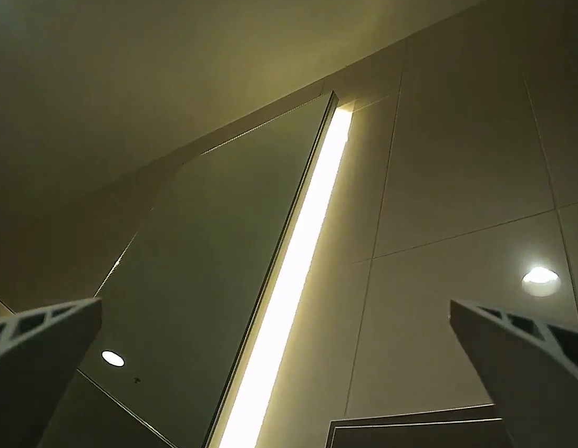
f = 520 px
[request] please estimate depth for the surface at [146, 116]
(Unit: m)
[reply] 2.014 metres
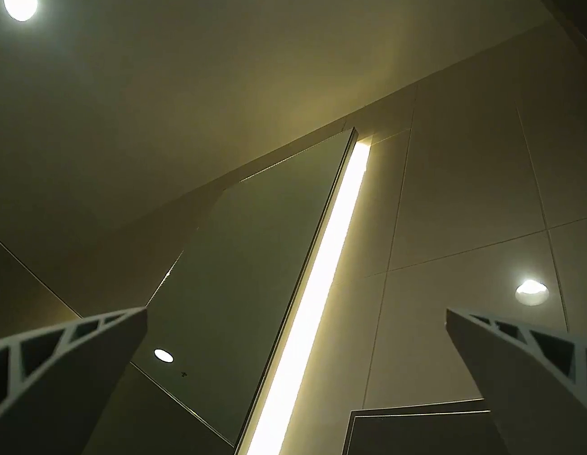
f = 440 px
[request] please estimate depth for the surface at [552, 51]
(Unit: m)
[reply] 1.114 metres
